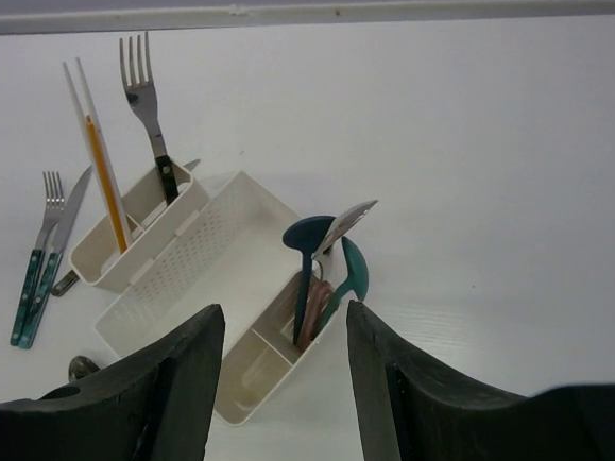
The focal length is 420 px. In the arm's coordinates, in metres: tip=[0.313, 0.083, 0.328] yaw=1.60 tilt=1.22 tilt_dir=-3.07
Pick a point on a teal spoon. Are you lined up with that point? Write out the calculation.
Teal spoon: pixel (352, 277)
Spot straight below the gripper: (331, 372)
Gap right in the picture ~ 0.024 m
Gap up in the picture ~ 0.043 m
Picture right, in the arm's axes = (cos(yaw), sin(yaw)) = (cos(1.60), sin(1.60)) = (-0.029, 1.000)
Picture up, in the arm's axes = (-sin(yaw), cos(yaw)) = (-1.000, -0.029)
Move = gap right * picture right + gap up * picture up = 0.024 * (-0.029, 1.000) + 0.043 * (-1.000, -0.029) = (-0.044, 0.023) m
Goal = tip + move = (0.313, 0.083) + (-0.044, 0.023) = (0.269, 0.106) m
Length of the move = sqrt((-0.044)**2 + 0.023**2) = 0.050 m
Lined up (within 0.02 m)? 0.050 >= 0.02, so no
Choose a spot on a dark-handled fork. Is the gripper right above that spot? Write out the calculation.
Dark-handled fork: pixel (147, 99)
Spot straight below the gripper: (331, 372)
Gap right in the picture ~ -0.129 m
Gap up in the picture ~ 0.197 m
Picture right, in the arm's axes = (cos(yaw), sin(yaw)) = (cos(1.60), sin(1.60)) = (-0.029, 1.000)
Picture up, in the arm's axes = (-sin(yaw), cos(yaw)) = (-1.000, -0.029)
Move = gap right * picture right + gap up * picture up = -0.129 * (-0.029, 1.000) + 0.197 * (-1.000, -0.029) = (-0.193, -0.135) m
Goal = tip + move = (0.313, 0.083) + (-0.193, -0.135) = (0.120, -0.052) m
Length of the move = sqrt((-0.193)**2 + (-0.135)**2) = 0.236 m
Lined up (within 0.02 m)? 0.236 >= 0.02, so no
